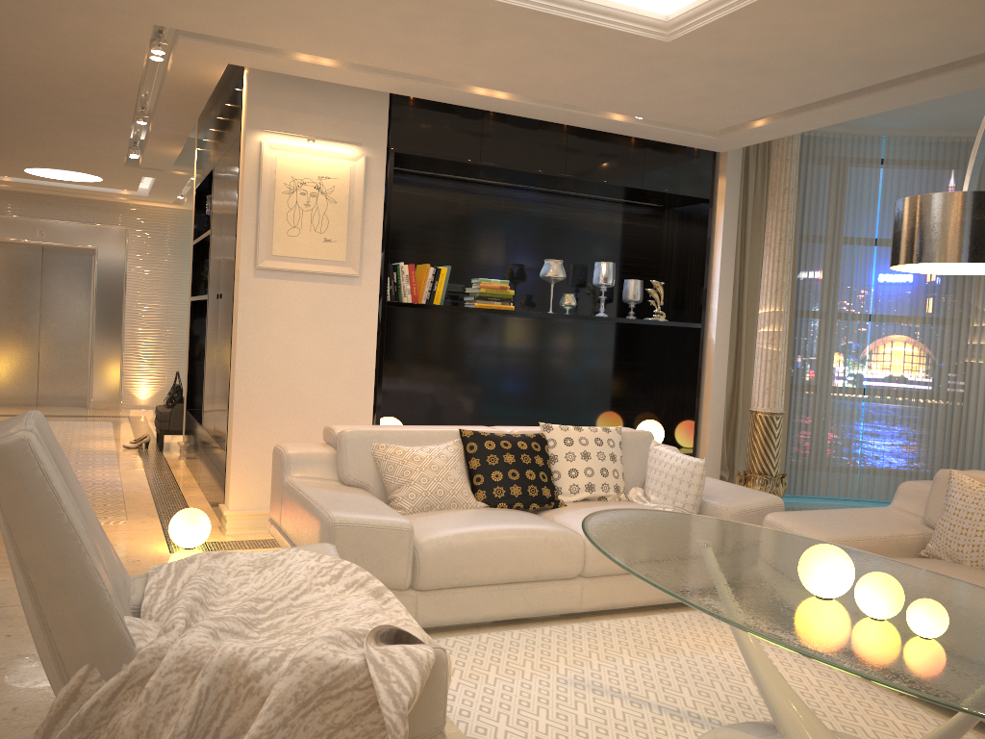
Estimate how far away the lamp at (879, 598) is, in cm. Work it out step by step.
Endpoints: (854, 595), (905, 595)
Physical size ~ 12.7 cm
Size in pixels = 905 - 854 = 51 px
Focal length ~ 850 px
Distance = focal length * physical size / size in pixels = 850 * 12.7 / 51 = 211.7 cm
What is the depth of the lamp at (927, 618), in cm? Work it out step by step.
Endpoints: (906, 617), (949, 617)
Physical size ~ 10.3 cm
Size in pixels = 949 - 906 = 43 px
Distance = focal length * physical size / size in pixels = 850 * 10.3 / 43 = 203.6 cm
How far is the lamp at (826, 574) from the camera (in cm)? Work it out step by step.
Endpoints: (797, 570), (855, 570)
Physical size ~ 15.5 cm
Size in pixels = 855 - 797 = 58 px
Distance = focal length * physical size / size in pixels = 850 * 15.5 / 58 = 227.2 cm
